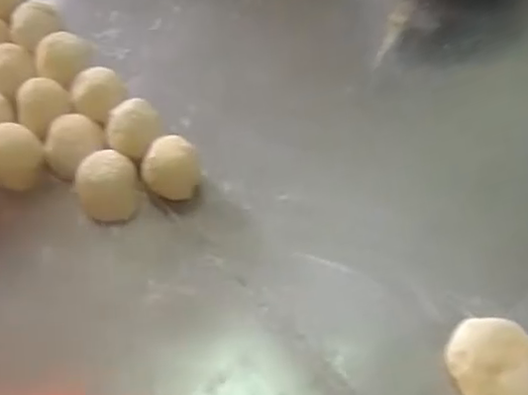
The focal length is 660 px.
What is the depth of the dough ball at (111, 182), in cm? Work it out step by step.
Edges: (107, 149), (107, 224)
Actual size: about 5.4 cm
Size in the image = 224 - 149 = 75 px
Distance from the camera = focal length * actual size / size in the image = 660 * 5.4 / 75 = 47.5 cm
